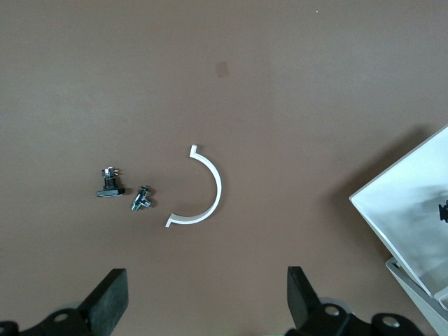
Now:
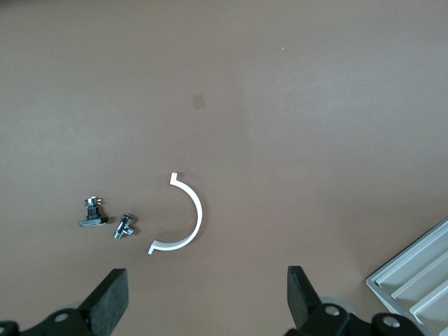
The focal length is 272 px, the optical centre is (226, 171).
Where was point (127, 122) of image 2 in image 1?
[145, 90]
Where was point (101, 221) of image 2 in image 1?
[118, 192]
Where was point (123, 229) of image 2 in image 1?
[140, 201]
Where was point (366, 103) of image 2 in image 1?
[404, 77]
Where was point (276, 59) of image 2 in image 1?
[309, 24]
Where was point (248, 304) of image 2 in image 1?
[264, 279]
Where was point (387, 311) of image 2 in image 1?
[404, 293]
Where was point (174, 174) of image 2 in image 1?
[194, 147]
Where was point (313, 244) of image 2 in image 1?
[334, 224]
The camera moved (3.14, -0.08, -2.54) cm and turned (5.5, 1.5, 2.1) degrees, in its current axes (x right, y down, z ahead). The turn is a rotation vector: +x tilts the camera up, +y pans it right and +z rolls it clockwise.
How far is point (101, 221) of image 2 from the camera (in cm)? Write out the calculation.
Match in image 1: (118, 192)
Lens distortion: small
With the camera's turn undone = (118, 192) rotated by (-5.5, -1.5, -2.1) degrees = (110, 223)
Disparity in x = 110 - 101 = 9 px, too small to triangulate
Depth by eye ≈ 61.0 cm
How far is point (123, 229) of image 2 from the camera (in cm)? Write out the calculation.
Match in image 1: (140, 201)
Lens distortion: small
With the camera's turn undone = (140, 201) rotated by (-5.5, -1.5, -2.1) degrees = (132, 232)
Disparity in x = 132 - 123 = 9 px, too small to triangulate
Depth by eye ≈ 61.7 cm
